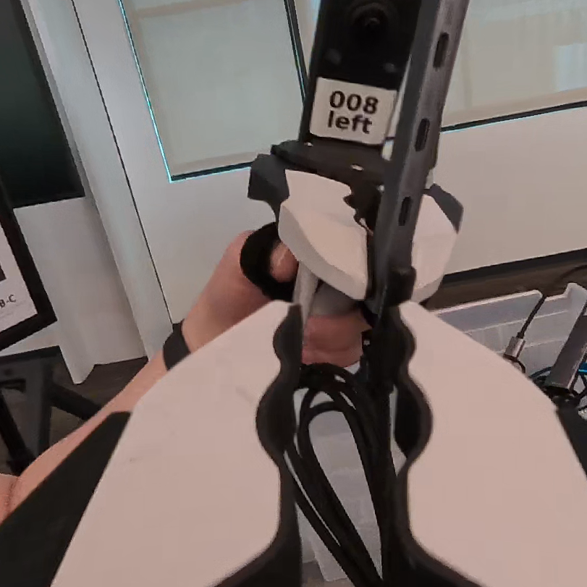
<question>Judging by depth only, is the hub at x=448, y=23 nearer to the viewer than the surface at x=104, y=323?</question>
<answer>yes</answer>
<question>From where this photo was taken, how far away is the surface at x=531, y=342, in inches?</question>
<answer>21.4 inches</answer>
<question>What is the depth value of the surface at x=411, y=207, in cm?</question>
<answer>16.3 centimeters</answer>
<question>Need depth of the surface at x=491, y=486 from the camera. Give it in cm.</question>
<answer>7.6 centimeters</answer>
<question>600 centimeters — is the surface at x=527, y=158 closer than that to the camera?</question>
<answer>yes</answer>
